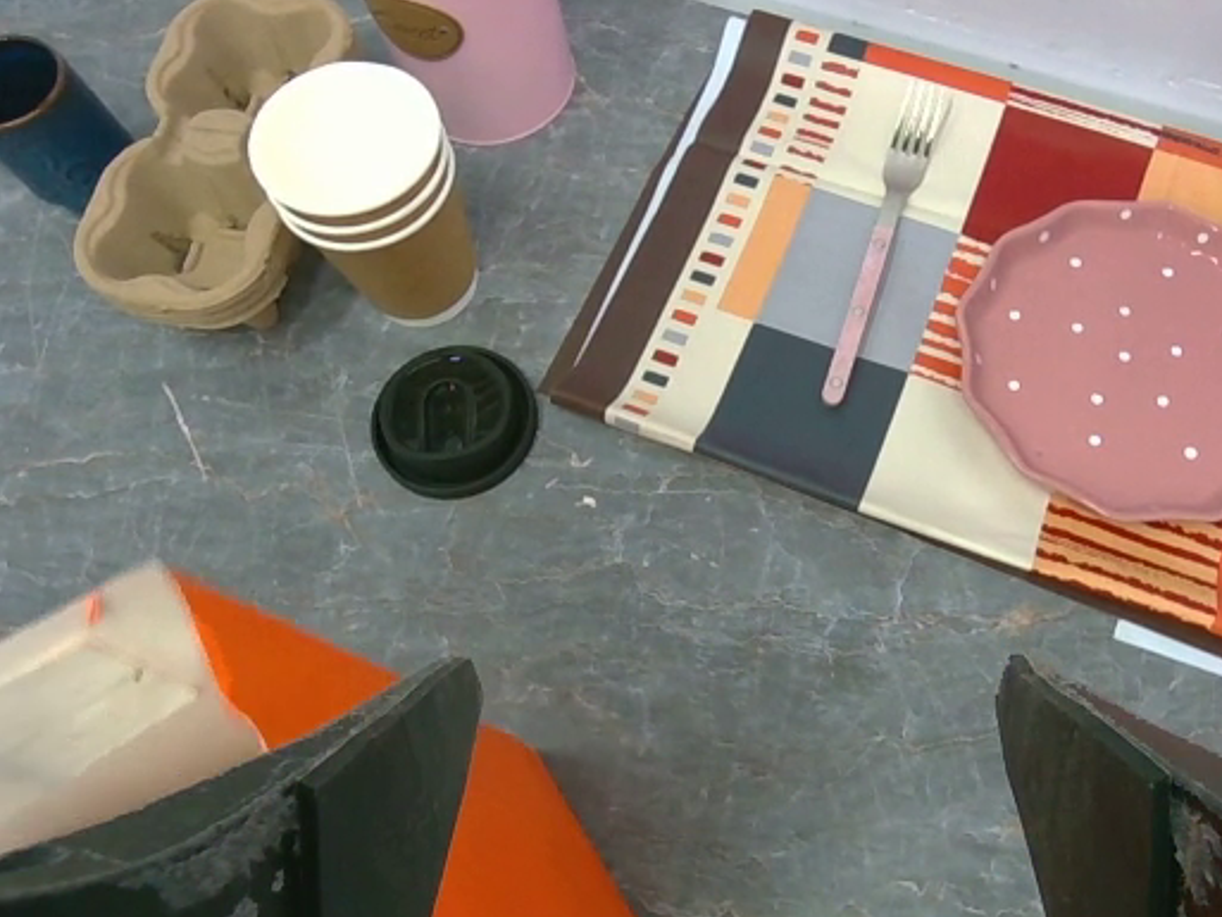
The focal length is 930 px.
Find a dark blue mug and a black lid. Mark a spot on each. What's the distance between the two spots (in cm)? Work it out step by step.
Dark blue mug: pixel (55, 136), depth ≈ 49.9 cm
Black lid: pixel (458, 415), depth ≈ 49.6 cm
Difference in the image plane ≈ 26.8 cm
Depth difference = 49.9 - 49.6 = 0.3 cm
Total distance = √(difference in the image plane² + depth difference²) = √(26.8² + 0.3²) = 26.8 cm
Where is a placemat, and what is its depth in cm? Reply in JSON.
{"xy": [701, 358], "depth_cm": 52.1}
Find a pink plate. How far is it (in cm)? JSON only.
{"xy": [1142, 351], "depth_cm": 51.0}
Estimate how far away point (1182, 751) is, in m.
0.102
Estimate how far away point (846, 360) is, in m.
0.512
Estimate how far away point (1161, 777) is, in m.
0.094
